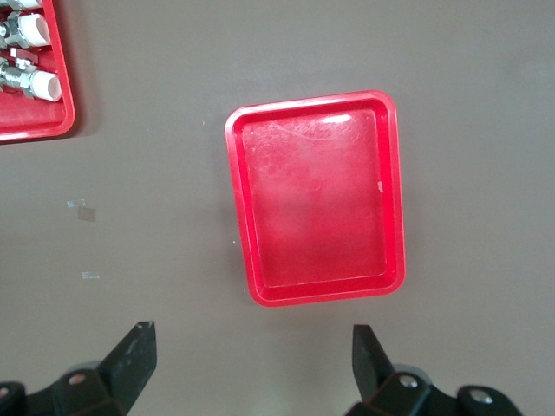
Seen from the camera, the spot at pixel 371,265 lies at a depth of 0.582 m.
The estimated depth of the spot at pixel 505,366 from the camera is 0.616 m.
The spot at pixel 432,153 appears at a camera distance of 0.546 m.
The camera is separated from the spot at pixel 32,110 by 0.540 m.
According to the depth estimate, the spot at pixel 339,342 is 0.614 m from the camera.
